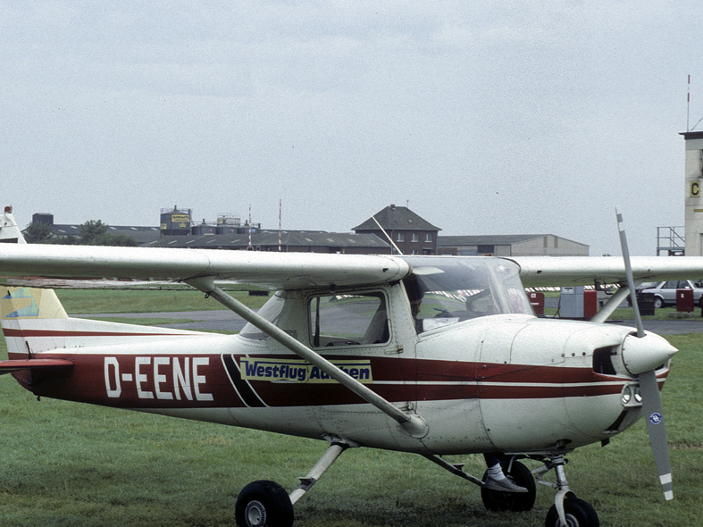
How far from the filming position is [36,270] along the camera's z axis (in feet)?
23.7

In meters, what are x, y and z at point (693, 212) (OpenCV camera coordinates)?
(15.07, -2.24, 47.33)

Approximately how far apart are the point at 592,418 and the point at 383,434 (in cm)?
185

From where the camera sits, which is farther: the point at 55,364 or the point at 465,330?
the point at 55,364

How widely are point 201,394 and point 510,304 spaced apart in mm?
3040

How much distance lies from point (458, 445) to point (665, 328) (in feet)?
86.6

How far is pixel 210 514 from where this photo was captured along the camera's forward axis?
9.43m

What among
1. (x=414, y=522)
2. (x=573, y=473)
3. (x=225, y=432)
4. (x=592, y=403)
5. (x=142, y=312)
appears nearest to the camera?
(x=592, y=403)

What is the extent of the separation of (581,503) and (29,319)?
6.25 metres

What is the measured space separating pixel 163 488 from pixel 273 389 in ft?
6.83

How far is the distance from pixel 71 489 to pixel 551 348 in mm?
5342

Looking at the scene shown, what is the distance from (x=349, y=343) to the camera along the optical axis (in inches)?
353

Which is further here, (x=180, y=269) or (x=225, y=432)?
(x=225, y=432)

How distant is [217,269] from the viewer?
26.4 ft

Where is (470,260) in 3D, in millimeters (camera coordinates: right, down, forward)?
(1038, -23, 9198)

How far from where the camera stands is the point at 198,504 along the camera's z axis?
981 cm

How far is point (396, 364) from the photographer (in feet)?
28.4

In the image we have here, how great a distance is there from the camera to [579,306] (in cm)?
3354

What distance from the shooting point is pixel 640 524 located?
9.02 meters

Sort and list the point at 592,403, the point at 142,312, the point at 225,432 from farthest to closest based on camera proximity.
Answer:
the point at 142,312 → the point at 225,432 → the point at 592,403

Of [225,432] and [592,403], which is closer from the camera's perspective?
[592,403]

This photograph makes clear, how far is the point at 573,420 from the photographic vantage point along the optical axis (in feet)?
25.6

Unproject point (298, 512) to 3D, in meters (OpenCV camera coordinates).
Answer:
(-0.50, 2.34, 9.56)
